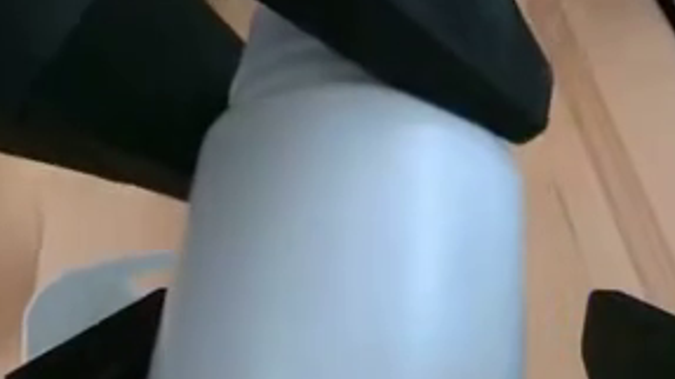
Prompt: Please compute the straight-line distance between the spot at pixel <201, 22> and the white pill bottle seen at <335, 347>. (Unit: centimeters) Just the number.
Response: 6.4

Prompt: Give me the depth of the white pill bottle seen at <335, 347>. (Unit: centimeters) Just the number.
Response: 7.3

Prompt: Tell me the distance from the viewpoint to the spot at pixel <631, 358>. (Unit: centimeters) Just the number.
Response: 9.0

Prompt: What's the 3D distance the spot at pixel <99, 92> to the spot at pixel <365, 288> in centimeters? Just the number.
Response: 5.3

Prompt: Depth-wise, the spot at pixel <607, 20> or the spot at pixel <365, 288>: which comes first?
Response: spot at pixel <365, 288>

Prompt: Ranking the spot at pixel <85, 276> and the spot at pixel <201, 22> by distance from the camera, which comes out farther?
Response: spot at pixel <85, 276>

Prompt: Check if the spot at pixel <41, 342> is closer to camera than the spot at pixel <99, 92>.
Response: No.

